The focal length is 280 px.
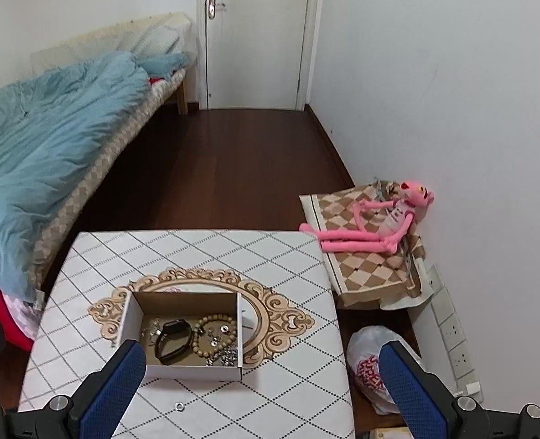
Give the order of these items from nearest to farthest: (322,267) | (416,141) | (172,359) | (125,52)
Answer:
(172,359)
(322,267)
(416,141)
(125,52)

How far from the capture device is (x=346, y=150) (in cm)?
156.8

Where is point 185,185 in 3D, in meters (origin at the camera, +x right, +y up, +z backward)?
(-0.460, 0.197, -1.495)

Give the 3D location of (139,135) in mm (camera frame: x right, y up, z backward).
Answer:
(-1004, 693, -1981)

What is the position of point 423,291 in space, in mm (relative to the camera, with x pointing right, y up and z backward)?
(478, -206, -756)

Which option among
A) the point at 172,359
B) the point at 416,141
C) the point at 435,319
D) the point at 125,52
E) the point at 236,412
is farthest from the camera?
the point at 125,52

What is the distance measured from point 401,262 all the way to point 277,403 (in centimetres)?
69.3

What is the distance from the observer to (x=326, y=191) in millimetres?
1541

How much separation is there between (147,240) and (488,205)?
0.81m

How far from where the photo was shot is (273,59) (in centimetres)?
211.1

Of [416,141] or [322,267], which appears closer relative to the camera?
[322,267]

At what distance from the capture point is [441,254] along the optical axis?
0.73 metres

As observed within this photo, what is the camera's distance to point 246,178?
1.57 meters

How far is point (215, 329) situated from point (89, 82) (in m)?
1.72

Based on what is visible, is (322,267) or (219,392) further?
(322,267)

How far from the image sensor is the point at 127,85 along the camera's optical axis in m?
1.14

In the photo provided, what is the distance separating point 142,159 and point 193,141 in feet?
1.25

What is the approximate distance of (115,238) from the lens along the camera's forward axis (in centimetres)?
56.7

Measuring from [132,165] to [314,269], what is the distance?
5.012ft

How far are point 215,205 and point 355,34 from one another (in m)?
1.22

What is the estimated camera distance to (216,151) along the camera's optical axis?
1.79 m

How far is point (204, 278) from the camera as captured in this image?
0.51m
